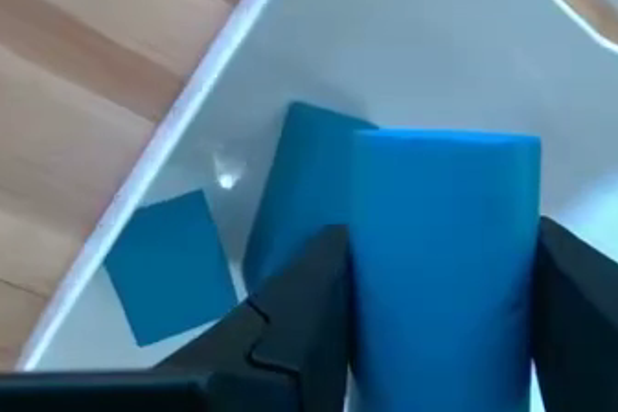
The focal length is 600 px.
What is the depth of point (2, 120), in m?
0.173
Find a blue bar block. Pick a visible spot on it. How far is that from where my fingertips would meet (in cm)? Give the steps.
Where the fingertips would meet: at (434, 247), depth ≈ 10.9 cm
Blue bar block: at (166, 263), depth ≈ 16.9 cm
Ahead = object depth - fingertip depth = 16.9 - 10.9 = 6.0 cm
Right of the fingertips ≈ -7.0 cm
Down from the fingertips ≈ 1.5 cm
Straight-line distance = √(ahead² + right² + down²) = √(6.0² + (-7.0)² + 1.5²) = 9.3 cm
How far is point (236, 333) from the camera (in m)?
0.067
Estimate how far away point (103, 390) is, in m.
0.036
